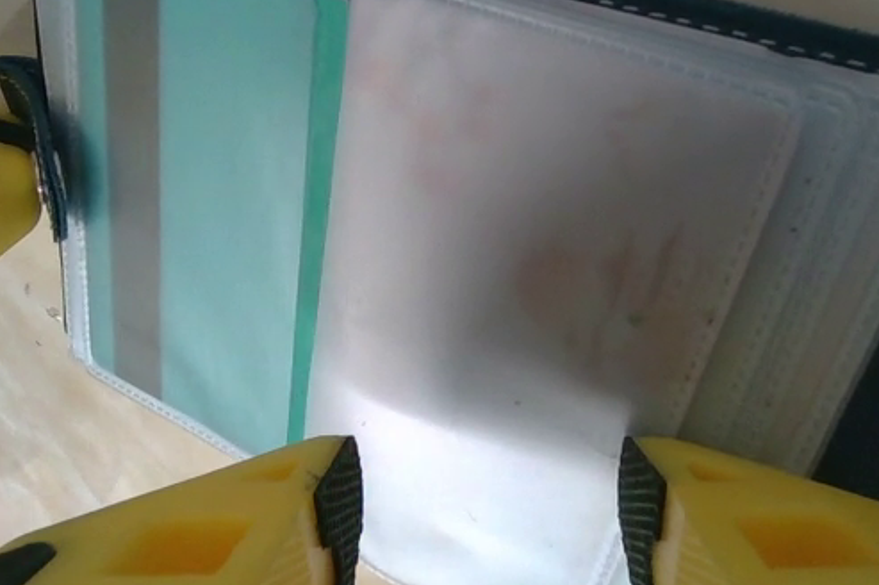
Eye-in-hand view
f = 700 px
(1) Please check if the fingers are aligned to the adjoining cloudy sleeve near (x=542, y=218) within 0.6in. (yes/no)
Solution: no
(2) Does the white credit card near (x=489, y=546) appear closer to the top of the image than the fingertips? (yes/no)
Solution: No.
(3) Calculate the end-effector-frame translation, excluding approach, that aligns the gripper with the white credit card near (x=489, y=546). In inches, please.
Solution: Needs 0.0in to the left and 1.0in down to point at the white credit card near (x=489, y=546).
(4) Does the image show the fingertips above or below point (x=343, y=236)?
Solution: The fingertips appear below point (x=343, y=236) in the image.
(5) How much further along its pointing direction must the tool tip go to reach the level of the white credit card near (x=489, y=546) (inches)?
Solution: 0.3in.
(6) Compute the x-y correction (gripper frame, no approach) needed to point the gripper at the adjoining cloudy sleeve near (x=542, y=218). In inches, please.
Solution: To center the adjoining cloudy sleeve near (x=542, y=218) on the tool axis, the gripper moves 0.2in to the right and 1.3in up.
